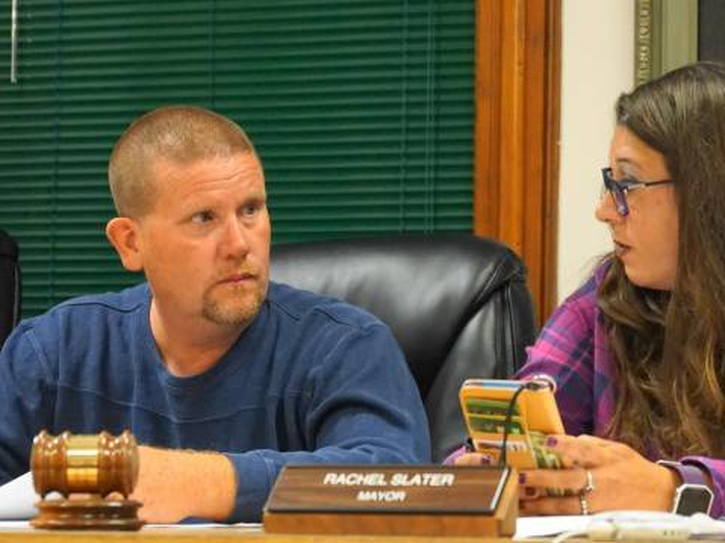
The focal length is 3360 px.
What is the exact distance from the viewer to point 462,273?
4972 mm

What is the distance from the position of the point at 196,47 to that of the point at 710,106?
316 cm

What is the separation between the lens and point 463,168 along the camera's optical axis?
684cm

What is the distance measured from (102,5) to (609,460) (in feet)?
13.4

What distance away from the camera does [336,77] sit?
703cm

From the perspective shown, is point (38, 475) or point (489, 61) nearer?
point (38, 475)

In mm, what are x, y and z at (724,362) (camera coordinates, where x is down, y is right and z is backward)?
(111, 443, -4114)

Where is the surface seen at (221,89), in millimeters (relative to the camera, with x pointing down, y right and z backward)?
(-387, -300, -7170)

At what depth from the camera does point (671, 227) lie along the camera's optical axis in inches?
166

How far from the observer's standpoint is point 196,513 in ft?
11.5

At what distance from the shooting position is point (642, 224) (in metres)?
4.22

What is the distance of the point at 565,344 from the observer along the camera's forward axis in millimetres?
4553

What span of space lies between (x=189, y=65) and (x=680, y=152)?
10.4ft

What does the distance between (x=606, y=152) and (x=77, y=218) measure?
147 centimetres

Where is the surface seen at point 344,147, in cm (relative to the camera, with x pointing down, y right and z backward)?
(-26, -4, -700)

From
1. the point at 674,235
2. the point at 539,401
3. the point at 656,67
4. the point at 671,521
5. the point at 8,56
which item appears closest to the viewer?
the point at 671,521

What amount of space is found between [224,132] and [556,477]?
1.11m

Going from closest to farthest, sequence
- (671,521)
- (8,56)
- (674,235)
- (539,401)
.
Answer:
(671,521)
(539,401)
(674,235)
(8,56)

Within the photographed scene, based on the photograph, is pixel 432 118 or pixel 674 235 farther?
pixel 432 118

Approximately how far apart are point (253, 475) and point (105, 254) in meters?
3.80

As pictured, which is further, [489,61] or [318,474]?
[489,61]

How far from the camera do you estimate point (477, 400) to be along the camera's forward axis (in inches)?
130

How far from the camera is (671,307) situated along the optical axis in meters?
4.19
